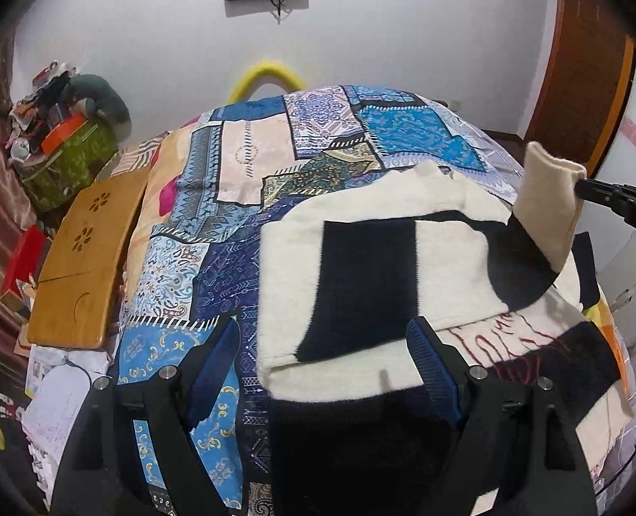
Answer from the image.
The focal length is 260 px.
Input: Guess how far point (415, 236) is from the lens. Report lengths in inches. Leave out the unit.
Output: 10.2
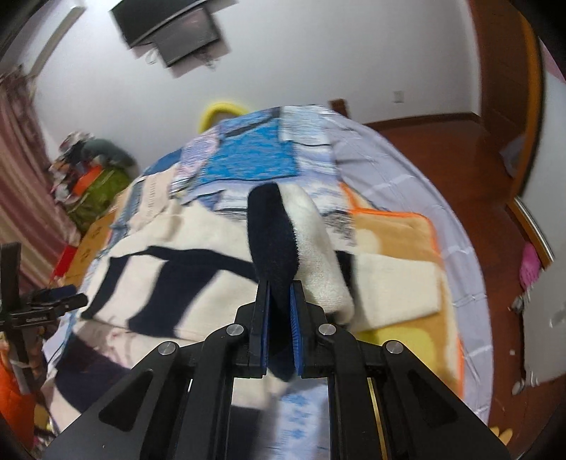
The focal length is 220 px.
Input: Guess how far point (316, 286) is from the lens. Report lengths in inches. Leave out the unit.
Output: 4.8
